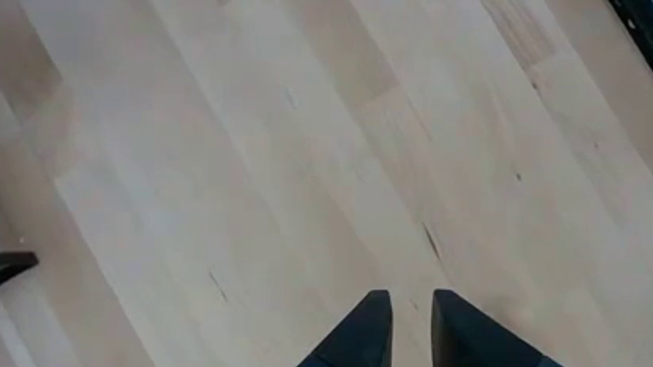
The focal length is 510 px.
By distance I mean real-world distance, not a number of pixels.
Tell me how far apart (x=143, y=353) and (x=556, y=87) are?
398 millimetres

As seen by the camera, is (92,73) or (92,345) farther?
(92,73)

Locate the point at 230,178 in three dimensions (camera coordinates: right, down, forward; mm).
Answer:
(-77, -3, 418)

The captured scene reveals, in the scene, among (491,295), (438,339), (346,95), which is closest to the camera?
(438,339)

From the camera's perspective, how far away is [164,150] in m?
0.423

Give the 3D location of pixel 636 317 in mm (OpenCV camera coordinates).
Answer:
(251, 108, 387)

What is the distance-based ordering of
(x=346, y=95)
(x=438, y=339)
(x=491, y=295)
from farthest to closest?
(x=346, y=95), (x=491, y=295), (x=438, y=339)

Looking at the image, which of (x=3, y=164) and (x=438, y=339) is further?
(x=3, y=164)

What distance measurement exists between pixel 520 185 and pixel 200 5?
30.1cm

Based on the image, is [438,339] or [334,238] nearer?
[438,339]

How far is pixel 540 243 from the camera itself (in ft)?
1.310

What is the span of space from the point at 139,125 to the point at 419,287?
0.261 metres

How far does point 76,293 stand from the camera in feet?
1.347

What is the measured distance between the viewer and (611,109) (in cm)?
41.2

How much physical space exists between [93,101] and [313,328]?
10.07 inches

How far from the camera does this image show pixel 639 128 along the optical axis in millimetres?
409

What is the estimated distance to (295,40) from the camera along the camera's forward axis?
430 mm

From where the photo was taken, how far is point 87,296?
1.345ft

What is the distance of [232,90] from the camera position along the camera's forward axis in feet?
1.401

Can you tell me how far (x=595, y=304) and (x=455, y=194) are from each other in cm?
14.4

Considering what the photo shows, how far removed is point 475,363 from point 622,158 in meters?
0.405

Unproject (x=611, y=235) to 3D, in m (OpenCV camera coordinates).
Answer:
(0.233, 0.042, 0.397)

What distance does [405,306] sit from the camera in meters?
0.398
